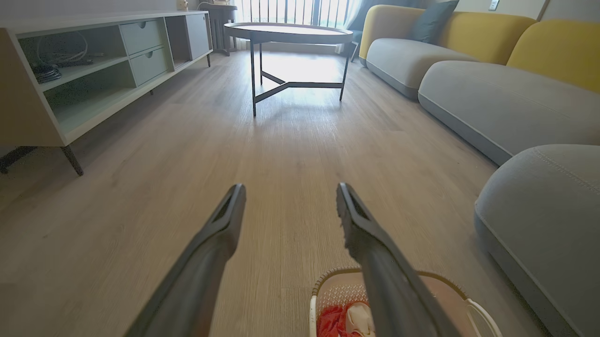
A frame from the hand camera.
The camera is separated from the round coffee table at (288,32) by 115.9 centimetres.
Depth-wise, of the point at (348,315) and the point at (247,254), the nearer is the point at (348,315).
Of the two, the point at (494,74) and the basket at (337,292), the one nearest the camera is the basket at (337,292).
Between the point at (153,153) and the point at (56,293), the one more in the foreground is the point at (56,293).
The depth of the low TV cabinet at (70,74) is 82.2 centimetres.
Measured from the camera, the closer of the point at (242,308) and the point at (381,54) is the point at (242,308).
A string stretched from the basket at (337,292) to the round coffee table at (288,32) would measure 116.6 centimetres.
